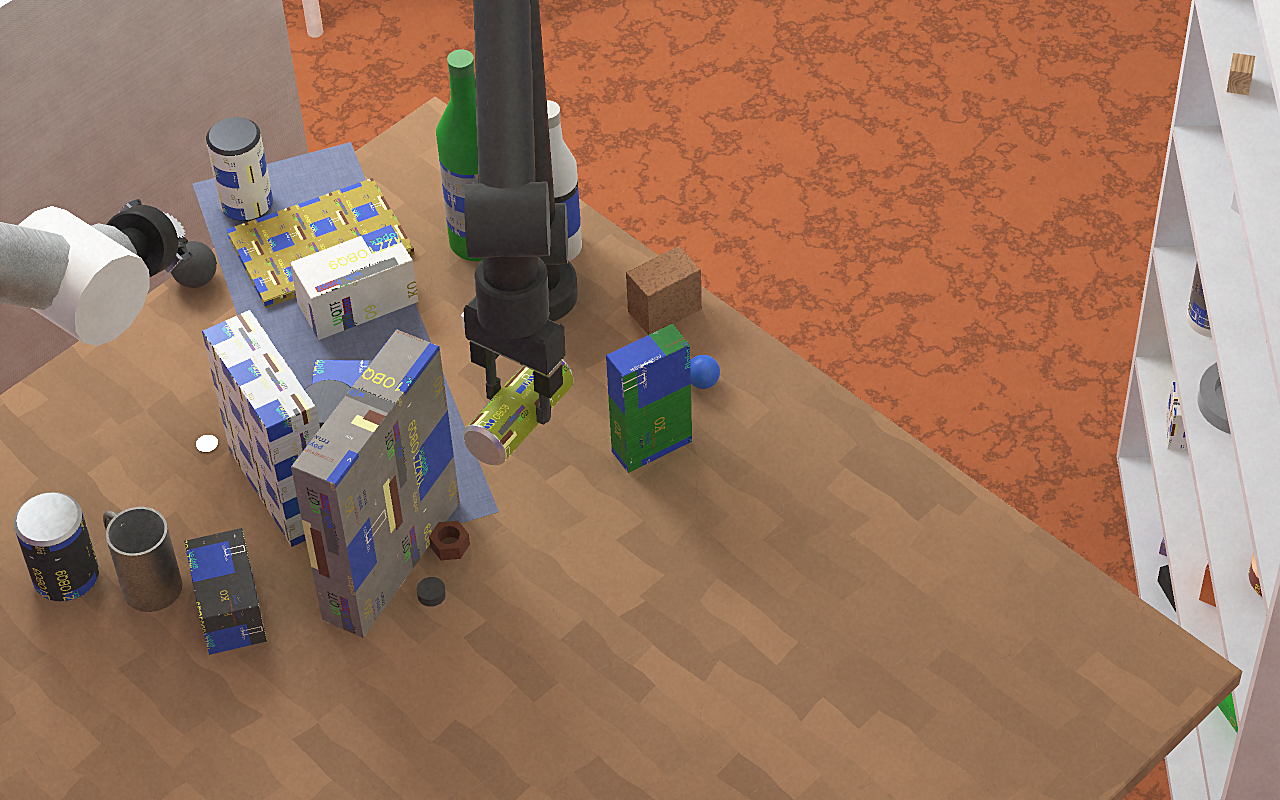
How far would I have to move to get from the mug at pixel (143,558) to the box at pixel (664,290) in a straight line?
1. 1.4 meters
2. 0.7 meters
3. 0.3 meters
4. 0.2 meters
2. 0.7 meters
How much distance separates the camera from the box at pixel (664,290)?
1. 3.2 meters
2. 6.5 meters
1. 3.2 meters
5.9 meters — is the mug at pixel (143,558) closer than that to the camera?
1. Yes
2. No
1. Yes
The ball at pixel (196,266) is how far from the camera?
1. 3.3 meters
2. 4.9 meters
1. 3.3 meters
Need the farther of pixel (327,292) and pixel (963,189) from the camera.
1. pixel (963,189)
2. pixel (327,292)
1. pixel (963,189)
